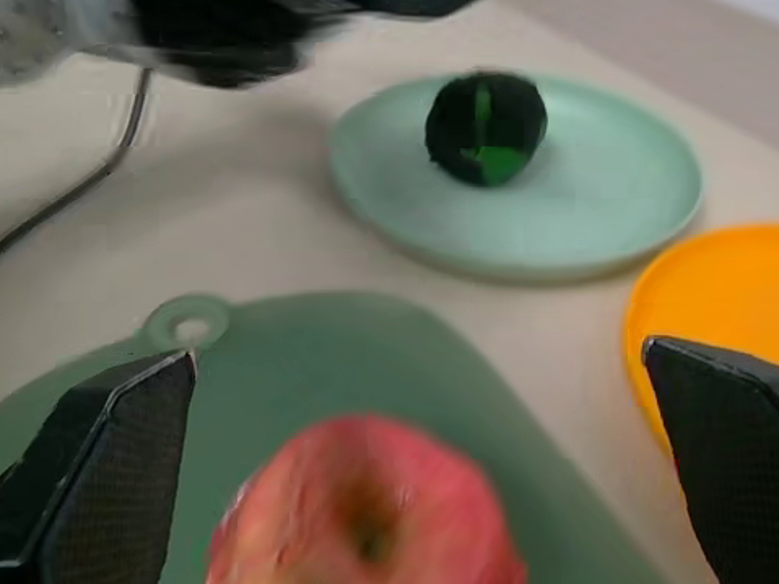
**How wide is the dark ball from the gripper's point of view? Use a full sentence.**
Side to side, the width of the dark ball is about 0.057m.

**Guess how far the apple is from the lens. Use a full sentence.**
The apple lies at roughly 0.139m from the camera.

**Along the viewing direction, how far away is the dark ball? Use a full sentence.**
The camera is separated from the dark ball by 0.320m.

